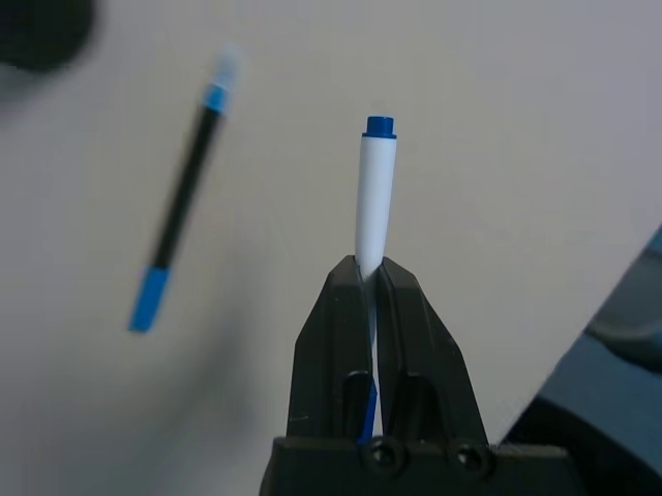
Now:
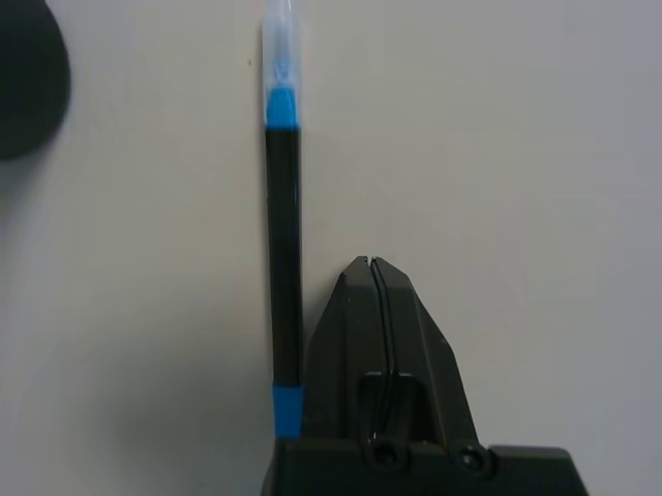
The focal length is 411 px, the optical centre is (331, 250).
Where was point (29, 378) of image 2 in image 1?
out of view
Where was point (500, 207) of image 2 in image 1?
[329, 219]
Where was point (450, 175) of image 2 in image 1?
[306, 191]
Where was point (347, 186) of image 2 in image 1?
[245, 178]
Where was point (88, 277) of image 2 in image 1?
[55, 180]
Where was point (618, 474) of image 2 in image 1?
hidden
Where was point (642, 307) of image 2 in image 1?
hidden
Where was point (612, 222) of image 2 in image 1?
[388, 248]
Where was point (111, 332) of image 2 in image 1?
[56, 222]
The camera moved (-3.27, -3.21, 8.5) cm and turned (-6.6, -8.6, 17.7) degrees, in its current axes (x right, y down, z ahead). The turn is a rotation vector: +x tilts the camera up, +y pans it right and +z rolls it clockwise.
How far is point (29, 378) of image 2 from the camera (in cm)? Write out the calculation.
Match in image 1: out of view, so can't triangulate
Depth: about 16.5 cm
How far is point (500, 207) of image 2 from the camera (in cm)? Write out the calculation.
Match in image 1: (329, 219)
Lens distortion: small
Without the rotation = (329, 219) rotated by (6.6, 8.6, -17.7) degrees = (374, 163)
Shift in x = 374 - 500 = -126 px
Pixels from centre = 374 - 331 = 43 px
Depth = (focal length * move right - pixels from centre * move ahead) / shift = (411 * (-3.27) - 43 * 8.5) / (-126) = (-1343.97 - 365.5) / (-126) = -1709.47 / (-126) = 13.6 cm
